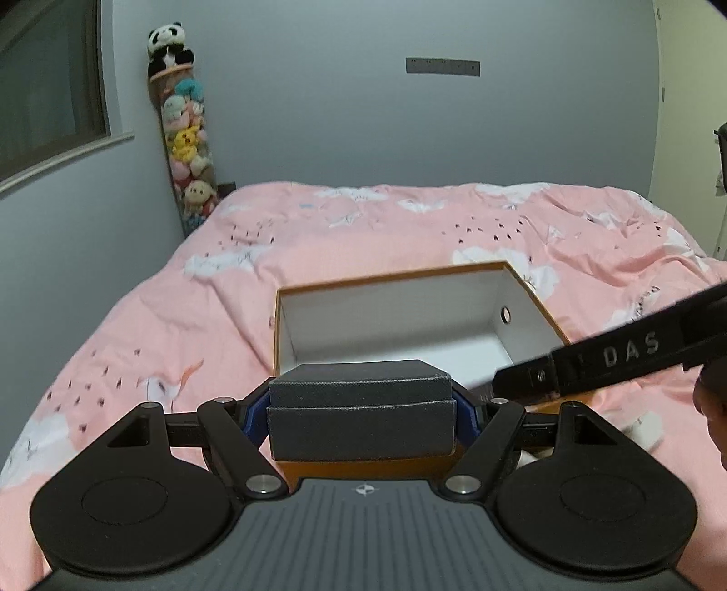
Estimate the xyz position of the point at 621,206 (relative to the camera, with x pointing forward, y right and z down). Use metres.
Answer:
(0.738, 0.733, -0.277)

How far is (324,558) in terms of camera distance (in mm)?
42

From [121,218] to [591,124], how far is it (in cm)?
248.3

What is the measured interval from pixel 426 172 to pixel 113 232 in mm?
1546

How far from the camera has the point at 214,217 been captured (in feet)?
2.92

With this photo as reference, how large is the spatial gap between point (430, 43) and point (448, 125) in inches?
18.01

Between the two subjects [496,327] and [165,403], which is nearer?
[165,403]

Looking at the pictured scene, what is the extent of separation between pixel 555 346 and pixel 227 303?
426mm

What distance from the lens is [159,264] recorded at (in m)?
1.49

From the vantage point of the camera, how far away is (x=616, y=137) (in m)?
1.44

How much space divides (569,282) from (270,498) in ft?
1.95

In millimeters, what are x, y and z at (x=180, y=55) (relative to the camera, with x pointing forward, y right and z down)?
(1189, -943, -1266)

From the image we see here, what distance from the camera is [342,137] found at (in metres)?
1.59

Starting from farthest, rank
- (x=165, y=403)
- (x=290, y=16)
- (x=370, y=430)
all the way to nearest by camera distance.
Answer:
(x=290, y=16) → (x=165, y=403) → (x=370, y=430)

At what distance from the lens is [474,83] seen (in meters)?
1.40

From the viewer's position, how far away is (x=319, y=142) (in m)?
1.60

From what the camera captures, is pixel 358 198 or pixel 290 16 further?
pixel 290 16

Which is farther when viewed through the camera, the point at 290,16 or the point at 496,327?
the point at 290,16

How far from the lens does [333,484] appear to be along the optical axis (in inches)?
2.39

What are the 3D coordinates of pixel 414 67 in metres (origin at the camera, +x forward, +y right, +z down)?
(1.378, 0.245, -1.175)

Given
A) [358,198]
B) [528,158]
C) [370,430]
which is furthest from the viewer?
[528,158]

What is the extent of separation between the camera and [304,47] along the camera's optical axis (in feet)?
4.35

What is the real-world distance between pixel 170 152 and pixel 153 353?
152.8 cm
